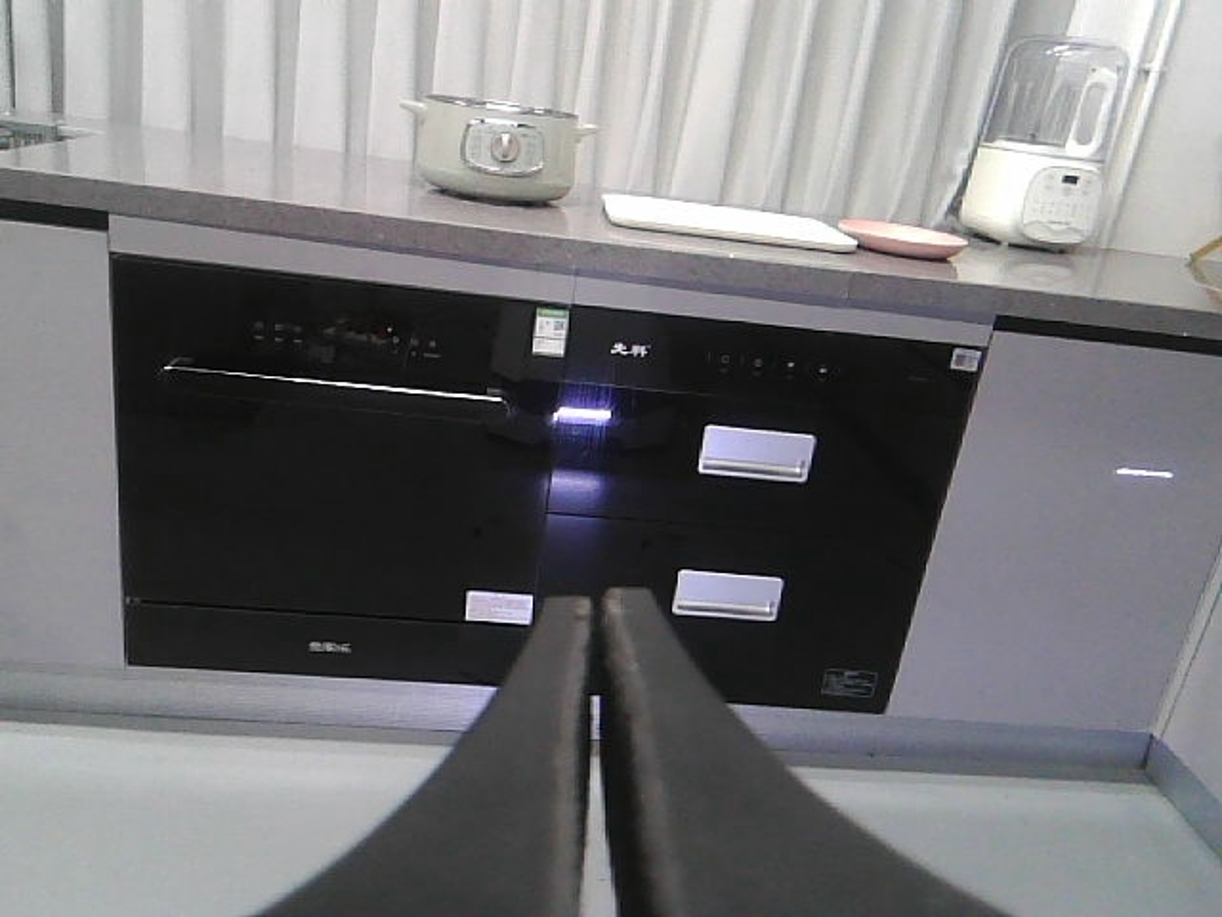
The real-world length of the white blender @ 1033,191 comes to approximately 0.36 m.
